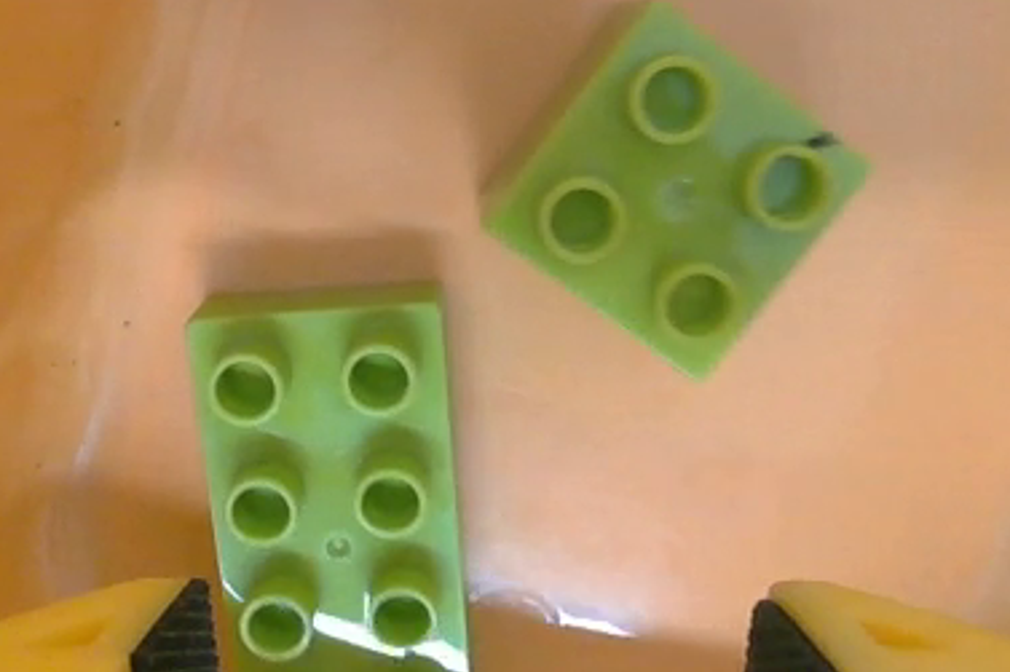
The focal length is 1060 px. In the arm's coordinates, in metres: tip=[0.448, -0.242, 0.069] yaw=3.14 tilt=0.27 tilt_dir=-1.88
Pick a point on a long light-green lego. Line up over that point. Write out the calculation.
Long light-green lego: at (333, 520)
Going straight down, the gripper lands at: (457, 458)
Error right in the picture ≈ -0.015 m
Error up in the picture ≈ -0.008 m
Picture right, in the arm's axes = (cos(yaw), sin(yaw)) = (cos(3.14), sin(3.14)) = (-1.000, 0.002)
Picture up, in the arm's axes = (-sin(yaw), cos(yaw)) = (-0.002, -1.000)
Move = error right · picture right + error up · picture up = -0.015 · (-1.000, 0.002) + (-0.008) · (-0.002, -1.000) = (0.015, 0.008) m
Goal = tip + move = (0.448, -0.242) + (0.015, 0.008) = (0.463, -0.234) m
Length of the move = √(0.015² + 0.008²) = 0.017 m
Already lined up (within 0.02 m)? 0.017 < 0.02, so yes
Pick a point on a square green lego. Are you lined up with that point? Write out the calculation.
Square green lego: at (676, 207)
Going straight down, the gripper lands at: (457, 458)
Error right in the picture ≈ 0.025 m
Error up in the picture ≈ 0.033 m
Picture right, in the arm's axes = (cos(yaw), sin(yaw)) = (cos(3.14), sin(3.14)) = (-1.000, 0.002)
Picture up, in the arm's axes = (-sin(yaw), cos(yaw)) = (-0.002, -1.000)
Move = error right · picture right + error up · picture up = 0.025 · (-1.000, 0.002) + 0.033 · (-0.002, -1.000) = (-0.025, -0.033) m
Goal = tip + move = (0.448, -0.242) + (-0.025, -0.033) = (0.423, -0.275) m
Length of the move = √((-0.025)² + (-0.033)²) = 0.041 m
Lined up (within 0.02 m)? 0.041 ≥ 0.02, so no
